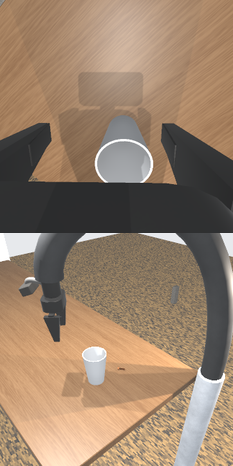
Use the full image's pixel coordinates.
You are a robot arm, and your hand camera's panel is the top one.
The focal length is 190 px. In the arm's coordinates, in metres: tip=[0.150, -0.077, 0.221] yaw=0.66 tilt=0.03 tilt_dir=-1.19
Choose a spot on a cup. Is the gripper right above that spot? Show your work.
Cup: at (123, 154)
Going straight down, the gripper lands at: (114, 79)
Offset right in the picture ≈ 0.016 m
Offset up in the picture ≈ -0.123 m
Picture right, in the arm's axes = (cos(yaw), sin(yaw)) = (cos(0.66), sin(0.66)) = (0.790, 0.613)
Picture up, in the arm's axes = (-sin(yaw), cos(yaw)) = (-0.613, 0.790)
Move = offset right · picture right + offset up · picture up = 0.016 · (0.790, 0.613) + (-0.123) · (-0.613, 0.790) = (0.088, -0.087) m
Target = tip + move = (0.150, -0.077) + (0.088, -0.087) = (0.238, -0.164) m
Distance to move = √(0.088² + (-0.087)²) = 0.124 m
Lined up (within 0.02 m)? 0.124 ≥ 0.02, so no
